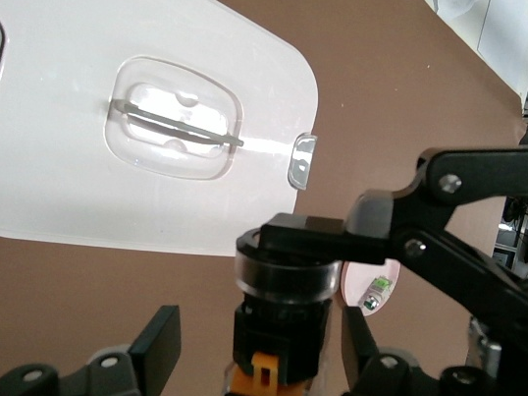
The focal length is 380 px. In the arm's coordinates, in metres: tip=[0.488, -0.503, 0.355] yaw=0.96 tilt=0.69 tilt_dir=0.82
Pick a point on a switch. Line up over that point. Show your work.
Switch: pixel (276, 346)
Where the gripper would land: (259, 335)
Offset right in the picture: about -0.003 m
Offset up in the picture: about 0.003 m
Picture right, in the arm's axes = (cos(yaw), sin(yaw)) = (cos(0.96), sin(0.96)) = (0.574, 0.819)
Picture up, in the arm's axes = (-sin(yaw), cos(yaw)) = (-0.819, 0.574)
Move = offset right * picture right + offset up * picture up = -0.003 * (0.574, 0.819) + 0.003 * (-0.819, 0.574) = (-0.004, -0.001) m
New position = tip + move = (0.488, -0.503) + (-0.004, -0.001) = (0.484, -0.504) m
Distance to move = sqrt((-0.004)^2 + (-0.001)^2) = 0.004 m
Already lined up (within 0.02 m)? 0.004 < 0.02, so yes
